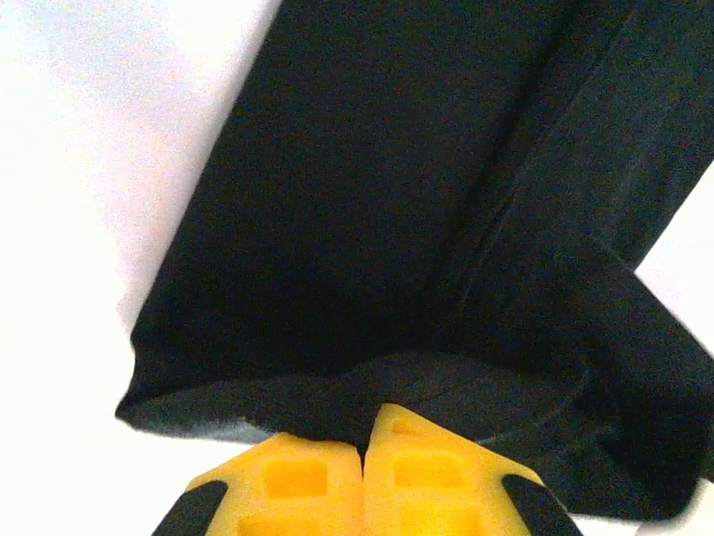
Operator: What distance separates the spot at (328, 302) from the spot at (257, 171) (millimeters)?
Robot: My estimate is 60 mm.
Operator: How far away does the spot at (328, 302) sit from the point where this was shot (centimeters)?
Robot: Depth: 17.7 cm.
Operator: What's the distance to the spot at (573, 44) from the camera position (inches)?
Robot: Looks like 7.1 in.
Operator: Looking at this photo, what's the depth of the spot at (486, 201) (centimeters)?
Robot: 19.0 cm.
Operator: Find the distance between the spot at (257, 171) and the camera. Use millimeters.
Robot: The camera is 145 mm from the spot at (257, 171).
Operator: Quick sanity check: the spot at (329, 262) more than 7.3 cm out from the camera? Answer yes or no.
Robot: yes
